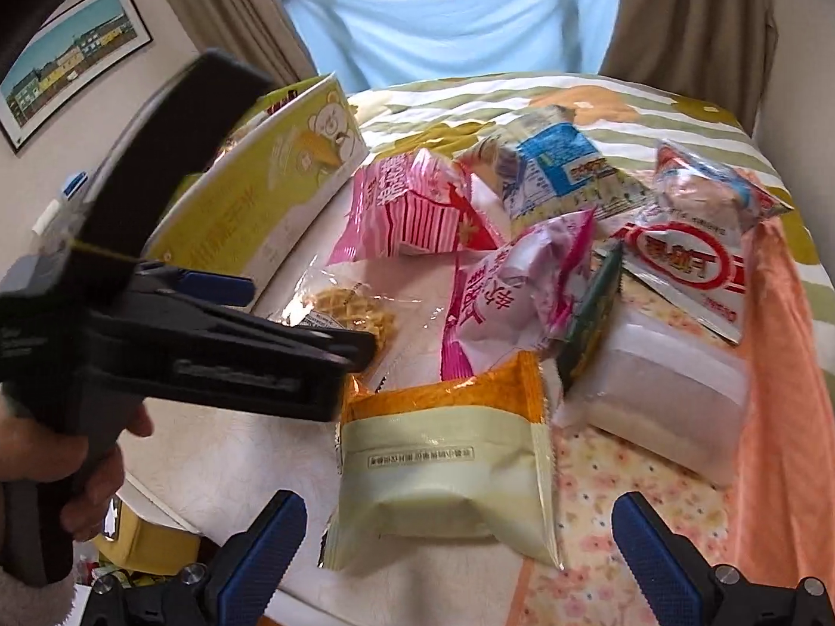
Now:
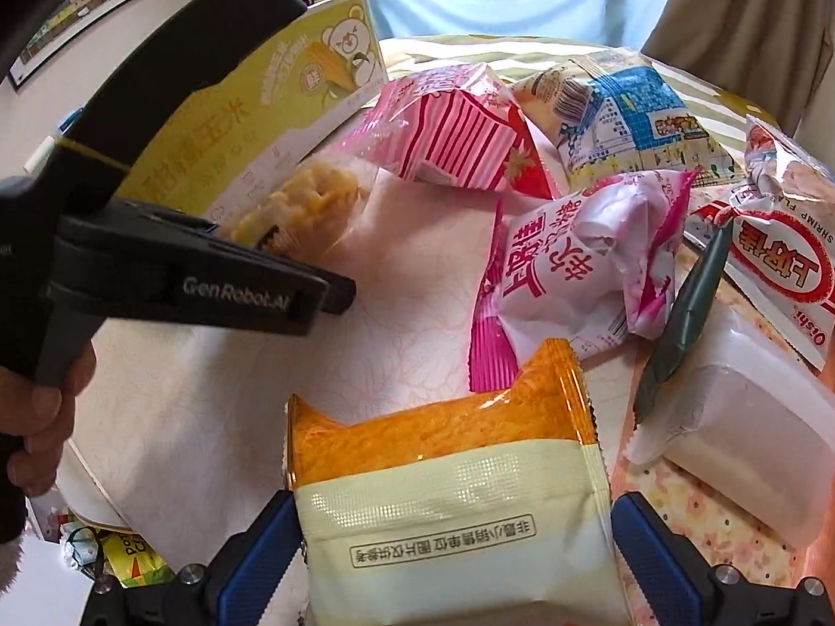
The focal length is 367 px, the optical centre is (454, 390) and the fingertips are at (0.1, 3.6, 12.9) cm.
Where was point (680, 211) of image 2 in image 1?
[584, 242]
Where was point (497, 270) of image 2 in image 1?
[457, 308]
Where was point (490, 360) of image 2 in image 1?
[455, 371]
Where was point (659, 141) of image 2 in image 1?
[576, 186]
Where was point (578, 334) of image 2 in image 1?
[517, 344]
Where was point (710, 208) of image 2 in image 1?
[623, 230]
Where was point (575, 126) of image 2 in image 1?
[513, 182]
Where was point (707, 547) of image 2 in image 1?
[636, 488]
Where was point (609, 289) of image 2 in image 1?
[533, 310]
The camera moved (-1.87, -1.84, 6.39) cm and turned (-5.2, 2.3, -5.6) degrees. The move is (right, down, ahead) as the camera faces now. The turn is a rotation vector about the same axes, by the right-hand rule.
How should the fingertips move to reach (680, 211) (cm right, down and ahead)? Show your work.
Same point in image 1: (584, 242)
Lens distortion: too large to triangulate
Depth ≈ 11.0 cm
Right of the camera ≈ 8.8 cm
Down from the camera ≈ -7.0 cm
From the fingertips = (right, down, depth) − fingertips = (8.8, -7.0, 11.0) − (0.1, 3.6, 12.9) = (8.7, -10.6, -1.9) cm
If I closed now, would that point be between the fingertips? no
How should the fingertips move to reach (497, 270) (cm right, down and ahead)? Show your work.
Same point in image 1: (457, 308)
Lens distortion: small
Corrected for the turn = (457, 308) rotated by (5.2, -2.3, 5.6) degrees = (452, 272)
Parallax in x = 452 − 497 = -45 px
Pixels from centre = 452 − 454 = -2 px
Depth = (focal length × move right − pixels from centre × move ahead) ÷ parallax = (367 × (-1.87) − (-2) × 6.39) ÷ (-45) = (-686.29 − (-12.78)) ÷ (-45) = -673.51 ÷ (-45) = 15.0 cm
Right of the camera ≈ 1.8 cm
Down from the camera ≈ -5.1 cm
From the fingertips = (right, down, depth) − fingertips = (1.8, -5.1, 15.0) − (0.1, 3.6, 12.9) = (1.7, -8.7, 2.1) cm
If I closed now, would that point be between the fingertips? no
